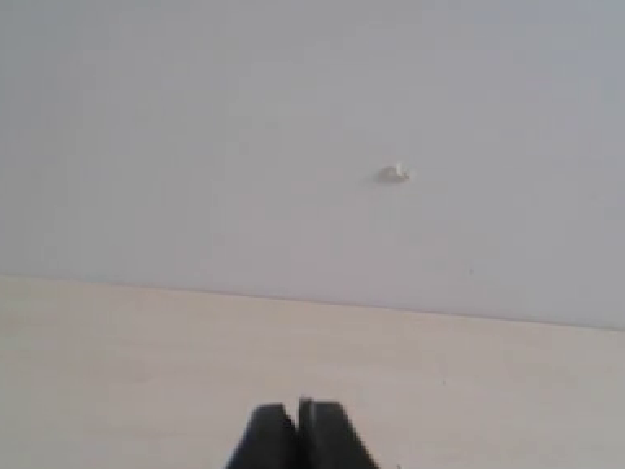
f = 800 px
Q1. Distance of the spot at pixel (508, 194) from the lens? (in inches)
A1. 26.8 inches.

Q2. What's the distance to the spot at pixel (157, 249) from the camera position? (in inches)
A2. 26.4 inches.

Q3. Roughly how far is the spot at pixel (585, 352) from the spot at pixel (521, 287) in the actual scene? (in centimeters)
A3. 7.6 centimeters.

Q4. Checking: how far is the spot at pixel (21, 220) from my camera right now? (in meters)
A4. 0.647 meters.

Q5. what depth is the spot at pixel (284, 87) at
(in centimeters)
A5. 62.2 centimeters.

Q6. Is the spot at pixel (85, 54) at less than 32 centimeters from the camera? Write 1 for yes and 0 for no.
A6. 0

